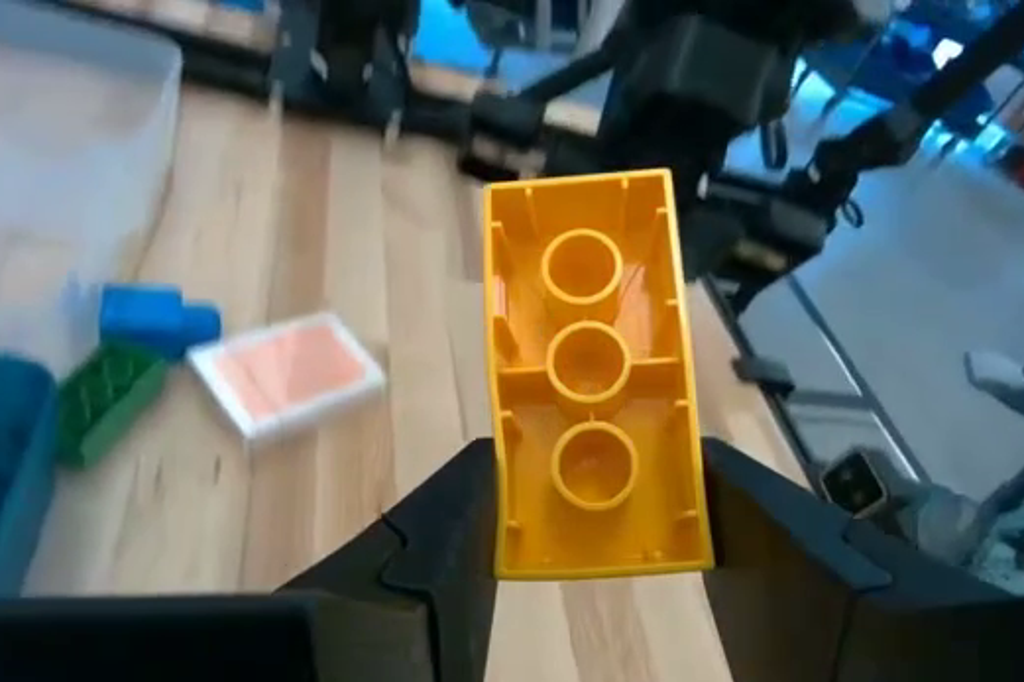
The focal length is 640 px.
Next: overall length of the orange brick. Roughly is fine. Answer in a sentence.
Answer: I'd say 65 mm.
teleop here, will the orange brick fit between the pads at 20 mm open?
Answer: no
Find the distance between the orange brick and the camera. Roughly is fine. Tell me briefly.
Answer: 107 mm or so.
